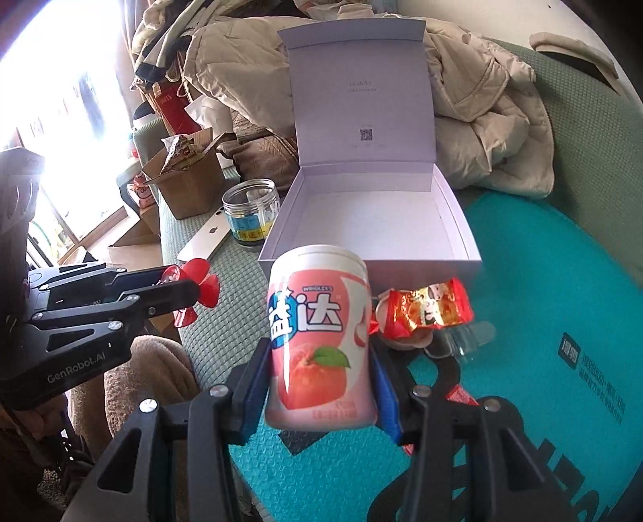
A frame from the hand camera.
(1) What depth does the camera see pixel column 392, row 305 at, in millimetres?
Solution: Approximately 222 mm.
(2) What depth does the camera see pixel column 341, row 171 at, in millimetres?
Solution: Approximately 375 mm.
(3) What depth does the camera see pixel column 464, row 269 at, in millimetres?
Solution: Approximately 206 mm.
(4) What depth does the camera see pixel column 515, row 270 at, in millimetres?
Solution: Approximately 248 mm.
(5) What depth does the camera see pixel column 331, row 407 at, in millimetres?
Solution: Approximately 80 mm.
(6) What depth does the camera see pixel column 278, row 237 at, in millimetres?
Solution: Approximately 290 mm.
